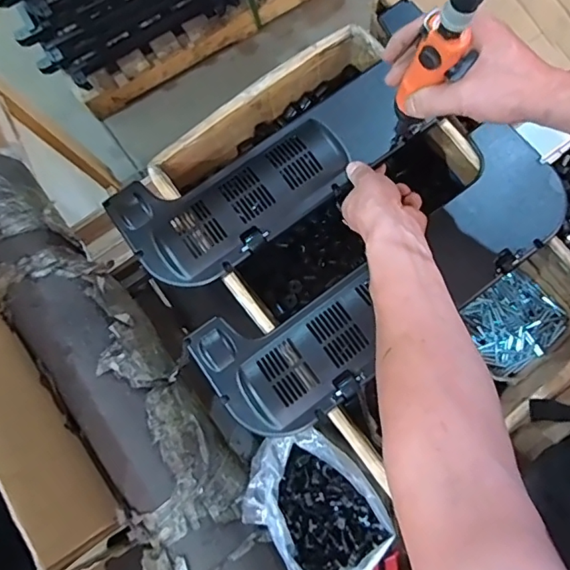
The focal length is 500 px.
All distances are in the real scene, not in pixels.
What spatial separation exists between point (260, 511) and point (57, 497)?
0.21 m

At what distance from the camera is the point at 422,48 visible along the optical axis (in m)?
0.41

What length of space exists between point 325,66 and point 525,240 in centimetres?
36.7

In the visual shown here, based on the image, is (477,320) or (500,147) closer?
(500,147)

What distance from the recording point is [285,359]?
1.891 ft

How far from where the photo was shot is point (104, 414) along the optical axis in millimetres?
593

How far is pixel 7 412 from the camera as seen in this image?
0.56 m

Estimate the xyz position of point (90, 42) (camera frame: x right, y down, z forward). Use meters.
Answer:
(-0.551, -0.694, 1.462)

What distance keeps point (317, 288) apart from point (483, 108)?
0.39 metres

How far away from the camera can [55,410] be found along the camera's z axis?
0.62 metres

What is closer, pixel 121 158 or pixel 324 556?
pixel 324 556

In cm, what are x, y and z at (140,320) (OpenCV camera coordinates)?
(-17.5, 4.3, 64.3)

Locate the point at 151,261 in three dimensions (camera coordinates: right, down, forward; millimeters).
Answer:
(-157, -29, 616)

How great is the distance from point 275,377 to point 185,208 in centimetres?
23.1

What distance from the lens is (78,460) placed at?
24.09 inches

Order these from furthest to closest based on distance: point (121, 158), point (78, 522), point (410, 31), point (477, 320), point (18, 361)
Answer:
1. point (121, 158)
2. point (477, 320)
3. point (18, 361)
4. point (78, 522)
5. point (410, 31)

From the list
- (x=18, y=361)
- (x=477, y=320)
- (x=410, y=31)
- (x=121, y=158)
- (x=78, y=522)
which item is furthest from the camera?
(x=121, y=158)

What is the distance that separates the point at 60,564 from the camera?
51.0 centimetres

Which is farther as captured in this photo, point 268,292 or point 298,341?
point 268,292

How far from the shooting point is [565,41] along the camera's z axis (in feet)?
2.18

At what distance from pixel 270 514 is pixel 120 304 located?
0.992 feet

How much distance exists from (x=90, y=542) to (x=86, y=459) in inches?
3.75

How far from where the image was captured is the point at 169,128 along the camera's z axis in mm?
1665
